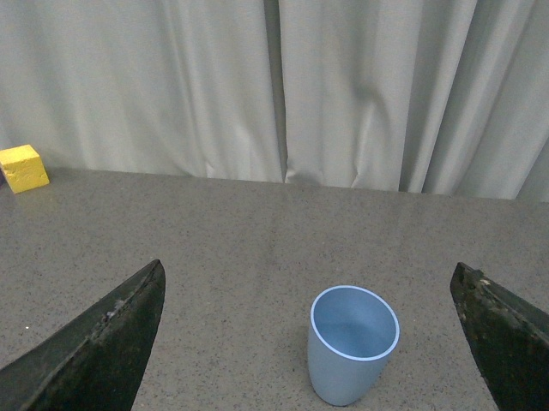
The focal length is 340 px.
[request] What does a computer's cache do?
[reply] A cache keeps recently or often used data close at hand so it can be fetched faster.
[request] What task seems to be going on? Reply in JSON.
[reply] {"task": "picking up the blue cup", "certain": false}
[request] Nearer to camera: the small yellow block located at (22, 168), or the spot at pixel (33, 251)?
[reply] spot at pixel (33, 251)
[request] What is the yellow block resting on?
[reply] The yellow block is on the grey-brown surface, near the curtain.
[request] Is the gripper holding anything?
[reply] No, the gripper's fingers are open and don't appear to be holding anything.
